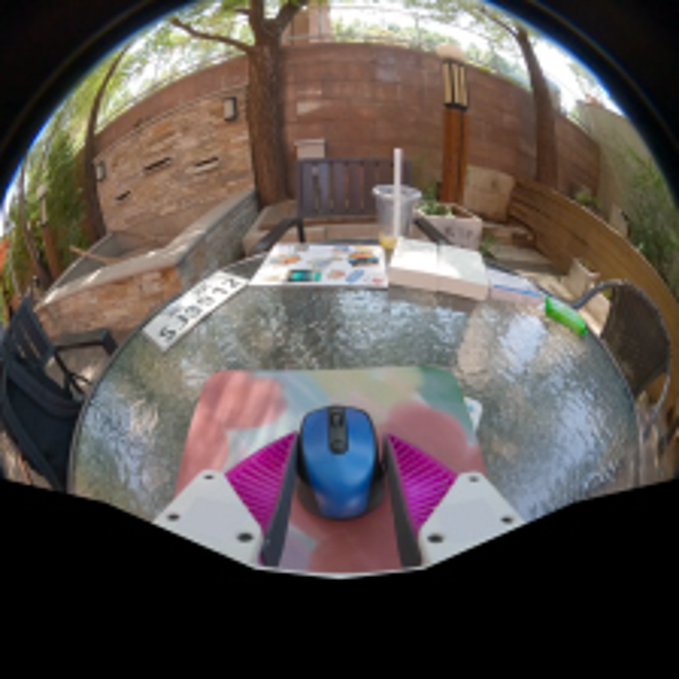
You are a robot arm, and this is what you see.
The spot at pixel (265, 322) and the spot at pixel (531, 195) differ in depth, and the closer of them is the spot at pixel (265, 322).
Checking the spot at pixel (465, 228) against the spot at pixel (262, 183), the farther from the camera turns out to be the spot at pixel (262, 183).
Between the spot at pixel (240, 274) and the spot at pixel (401, 143), the one closer to the camera is the spot at pixel (240, 274).
